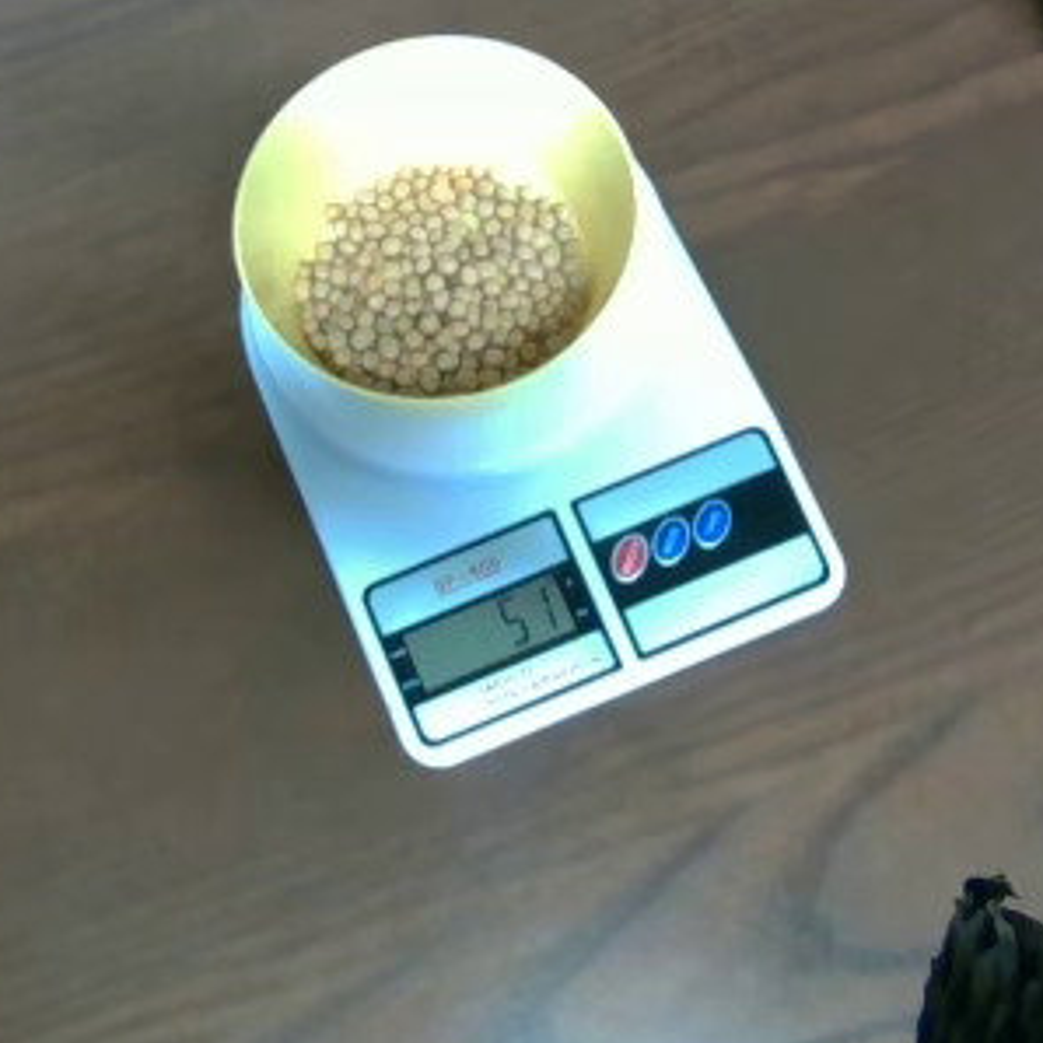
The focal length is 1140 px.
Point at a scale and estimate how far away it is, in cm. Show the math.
Pixel: (561, 568)
Opposite edges: (320, 541), (746, 364)
Size in pixels = √((746 - 320)² + (541 - 364)²) = 461 px
Actual size ≈ 15.1 cm
Distance from the camera = focal length · actual size / size in pixels = 1140 · 15.1 / 461 = 37.3 cm
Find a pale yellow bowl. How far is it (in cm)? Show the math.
Pixel: (439, 99)
Opposite edges: (263, 133), (604, 303)
Size in pixels = √((604 - 263)² + (303 - 133)²) = 381 px
Actual size ≈ 11.7 cm
Distance from the camera = focal length · actual size / size in pixels = 1140 · 11.7 / 381 = 35.0 cm
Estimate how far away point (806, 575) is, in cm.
36.0
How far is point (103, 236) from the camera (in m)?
0.43
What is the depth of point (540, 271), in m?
0.36
